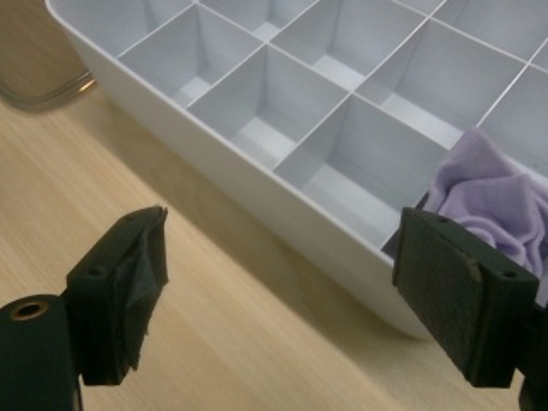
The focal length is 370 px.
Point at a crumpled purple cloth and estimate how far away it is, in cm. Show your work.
Location: (500, 209)
Edge pixels: (443, 163), (546, 237)
Apparent size = √((546 - 443)² + (237 - 163)²) = 127 px
True size ≈ 5.3 cm
Distance = focal length × true size / apparent size = 370 × 5.3 / 127 = 15.4 cm
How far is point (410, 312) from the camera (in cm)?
15.9
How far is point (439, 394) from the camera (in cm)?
18.2
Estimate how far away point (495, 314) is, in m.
0.066
